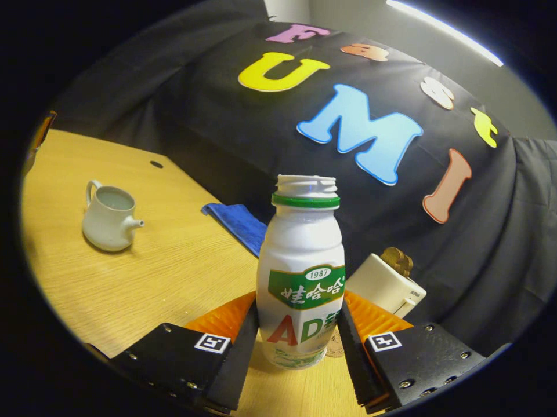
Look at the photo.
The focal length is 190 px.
Need to know the nearer one: pixel (326, 143) or pixel (246, 189). Answer: Pixel (326, 143).
How much distance separates the camera from pixel (311, 148)? Answer: 50.4 cm.
Guess how far pixel (372, 84) is from the lens. Answer: 45.6 cm.
Please verify whether the lens is less than 76 cm from pixel (442, 258). Answer: Yes.
Pixel (315, 175) is how far from the camera? Answer: 50.8 cm.
What's the length of the vector from pixel (246, 189) to pixel (372, 84)? Answer: 61.5 cm.
Can you tell how far pixel (398, 121) is from the camera? Answer: 44.5 cm.
